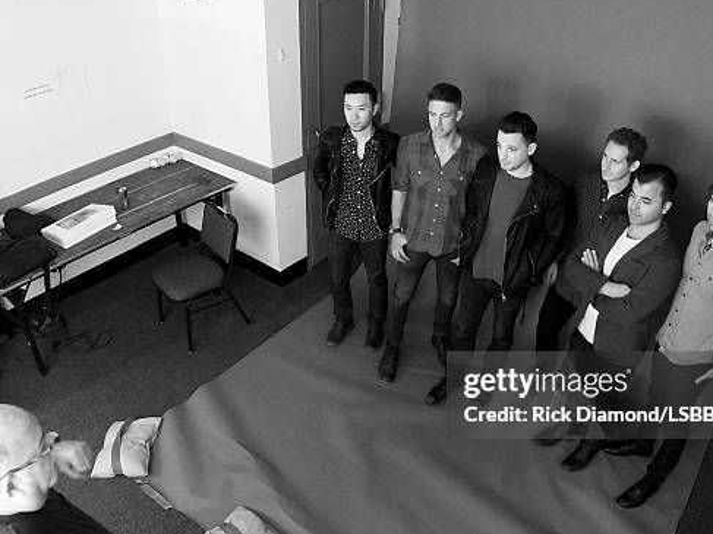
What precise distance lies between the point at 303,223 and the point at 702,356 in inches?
102

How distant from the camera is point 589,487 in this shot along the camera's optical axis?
3.15 meters

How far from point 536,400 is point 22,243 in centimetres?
278

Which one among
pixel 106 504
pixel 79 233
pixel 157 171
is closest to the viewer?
pixel 106 504

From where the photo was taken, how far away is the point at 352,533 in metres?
2.97

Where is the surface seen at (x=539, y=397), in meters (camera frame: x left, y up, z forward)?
(-0.96, -0.68, 3.64)

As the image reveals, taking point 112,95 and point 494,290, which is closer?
point 494,290

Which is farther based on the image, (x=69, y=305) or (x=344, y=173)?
(x=69, y=305)

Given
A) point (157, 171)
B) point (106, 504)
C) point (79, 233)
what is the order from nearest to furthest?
point (106, 504), point (79, 233), point (157, 171)

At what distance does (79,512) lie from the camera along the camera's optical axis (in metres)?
1.86

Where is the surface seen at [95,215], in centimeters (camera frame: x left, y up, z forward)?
(146, 29, 395)

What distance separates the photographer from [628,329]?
287 centimetres

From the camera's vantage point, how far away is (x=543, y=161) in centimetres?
375

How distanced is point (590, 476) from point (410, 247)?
4.50 ft

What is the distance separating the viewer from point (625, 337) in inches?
114

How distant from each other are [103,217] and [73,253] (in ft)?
1.06

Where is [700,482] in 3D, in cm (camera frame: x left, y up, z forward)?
(-161, -101, 322)

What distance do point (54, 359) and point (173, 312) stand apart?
0.73m

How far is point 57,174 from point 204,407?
67.8 inches

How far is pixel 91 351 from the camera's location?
4.01 meters

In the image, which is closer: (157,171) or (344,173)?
(344,173)

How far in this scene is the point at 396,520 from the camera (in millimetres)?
3028

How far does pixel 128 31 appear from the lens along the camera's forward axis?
422 cm
